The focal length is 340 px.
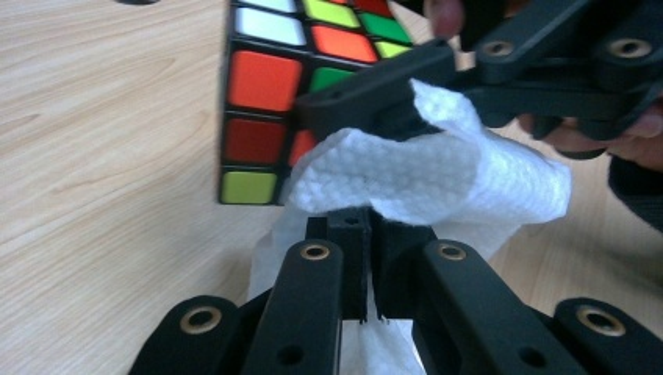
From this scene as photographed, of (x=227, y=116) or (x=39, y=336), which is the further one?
(x=39, y=336)

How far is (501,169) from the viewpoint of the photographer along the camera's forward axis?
72 mm

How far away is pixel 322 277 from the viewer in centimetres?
6.4

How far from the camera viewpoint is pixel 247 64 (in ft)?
0.249

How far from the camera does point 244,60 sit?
2.95 inches

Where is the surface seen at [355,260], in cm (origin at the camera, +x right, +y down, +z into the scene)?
(0.5, 1.6, 7.7)

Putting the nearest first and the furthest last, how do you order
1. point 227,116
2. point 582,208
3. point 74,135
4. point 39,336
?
1. point 227,116
2. point 39,336
3. point 74,135
4. point 582,208

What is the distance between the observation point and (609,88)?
0.063m

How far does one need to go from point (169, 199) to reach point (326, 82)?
0.449 feet

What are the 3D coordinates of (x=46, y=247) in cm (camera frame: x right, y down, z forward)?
(-13.1, 2.7, 15.5)

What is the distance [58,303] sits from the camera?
14.2cm

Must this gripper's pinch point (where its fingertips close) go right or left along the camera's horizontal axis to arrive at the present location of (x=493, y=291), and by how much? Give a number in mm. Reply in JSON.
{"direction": "right", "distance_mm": 19}

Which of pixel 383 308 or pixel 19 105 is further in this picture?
pixel 19 105

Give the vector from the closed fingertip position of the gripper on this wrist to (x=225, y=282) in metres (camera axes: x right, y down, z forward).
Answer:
(-0.060, 0.038, 0.049)

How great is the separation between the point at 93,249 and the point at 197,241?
0.047 metres

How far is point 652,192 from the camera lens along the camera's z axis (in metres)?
0.149

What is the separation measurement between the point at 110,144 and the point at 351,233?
0.604 feet

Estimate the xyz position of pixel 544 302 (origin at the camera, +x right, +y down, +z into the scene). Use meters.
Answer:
(0.123, 0.066, 0.194)

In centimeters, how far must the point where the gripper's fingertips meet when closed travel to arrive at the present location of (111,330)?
11.7

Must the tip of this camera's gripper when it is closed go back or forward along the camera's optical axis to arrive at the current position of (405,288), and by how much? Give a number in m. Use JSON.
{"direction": "back", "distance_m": 0.038}

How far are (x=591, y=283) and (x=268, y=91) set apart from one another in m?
0.234

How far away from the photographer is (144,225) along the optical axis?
172mm

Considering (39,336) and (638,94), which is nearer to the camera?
(638,94)

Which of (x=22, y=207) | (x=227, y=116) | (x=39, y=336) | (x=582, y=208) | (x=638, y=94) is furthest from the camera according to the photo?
(x=582, y=208)

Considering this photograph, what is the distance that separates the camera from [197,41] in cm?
28.1

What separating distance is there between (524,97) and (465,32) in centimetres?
7.6

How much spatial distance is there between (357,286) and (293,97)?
0.158 feet
